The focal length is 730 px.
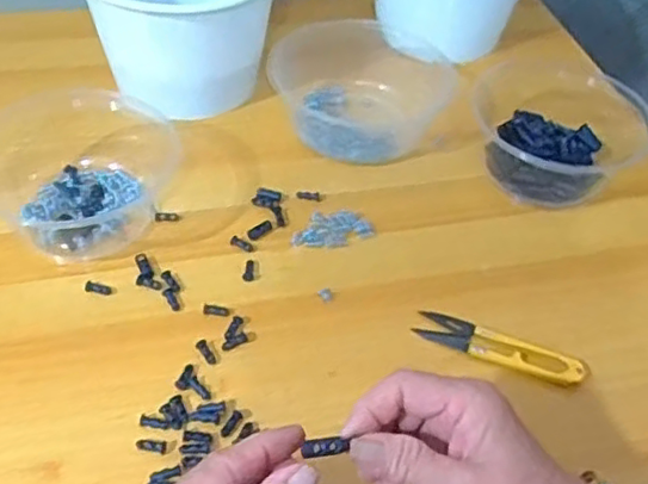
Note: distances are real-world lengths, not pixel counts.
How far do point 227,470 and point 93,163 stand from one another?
280 mm

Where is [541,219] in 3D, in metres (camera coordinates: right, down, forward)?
(0.153, -0.015, 0.519)

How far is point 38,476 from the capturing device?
1.244ft

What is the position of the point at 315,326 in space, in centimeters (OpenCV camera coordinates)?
(-0.5, 5.3, 45.8)

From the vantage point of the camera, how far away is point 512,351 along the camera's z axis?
1.466 ft

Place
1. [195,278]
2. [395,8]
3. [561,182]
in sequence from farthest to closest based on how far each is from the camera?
[395,8] → [561,182] → [195,278]

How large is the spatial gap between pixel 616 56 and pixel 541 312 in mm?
456

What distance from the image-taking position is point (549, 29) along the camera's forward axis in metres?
0.67

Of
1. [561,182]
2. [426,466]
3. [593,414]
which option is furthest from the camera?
[561,182]

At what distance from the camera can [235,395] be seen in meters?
0.42

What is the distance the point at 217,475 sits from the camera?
1.001ft

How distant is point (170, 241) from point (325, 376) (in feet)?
0.47

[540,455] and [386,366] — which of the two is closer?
[540,455]

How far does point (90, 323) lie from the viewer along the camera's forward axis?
44.6 cm

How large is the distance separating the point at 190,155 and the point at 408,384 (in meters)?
0.29

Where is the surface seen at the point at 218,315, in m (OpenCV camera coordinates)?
(-0.066, 0.046, 0.455)

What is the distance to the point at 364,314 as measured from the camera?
1.532 feet

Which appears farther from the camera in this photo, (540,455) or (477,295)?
(477,295)

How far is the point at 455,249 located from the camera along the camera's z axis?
19.91 inches

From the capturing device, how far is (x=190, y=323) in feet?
1.47

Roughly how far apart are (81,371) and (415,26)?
0.41 metres

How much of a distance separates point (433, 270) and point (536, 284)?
0.227 ft

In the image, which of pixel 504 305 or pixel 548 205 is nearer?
pixel 504 305
